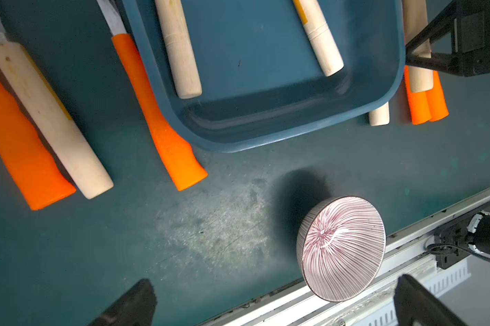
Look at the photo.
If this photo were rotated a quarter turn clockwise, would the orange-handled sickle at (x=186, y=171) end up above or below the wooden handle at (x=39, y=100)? below
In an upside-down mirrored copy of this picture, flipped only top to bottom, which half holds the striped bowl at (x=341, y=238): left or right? right
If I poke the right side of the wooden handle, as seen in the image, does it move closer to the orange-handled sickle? no
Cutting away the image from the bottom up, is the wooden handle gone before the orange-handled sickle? no
